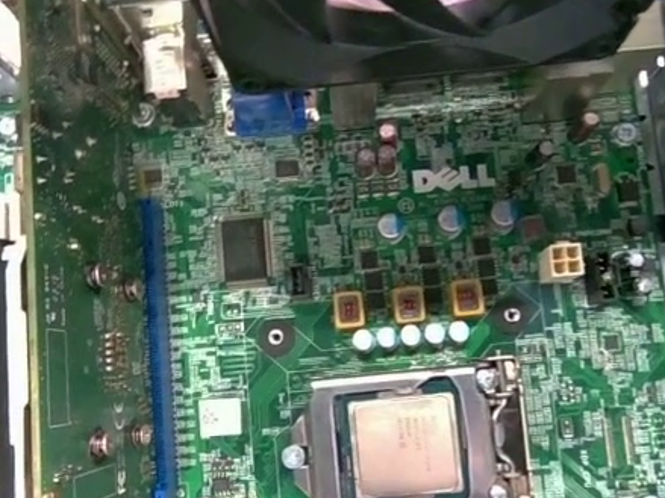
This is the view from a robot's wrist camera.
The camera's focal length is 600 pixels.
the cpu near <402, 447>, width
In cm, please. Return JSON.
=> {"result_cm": 3}
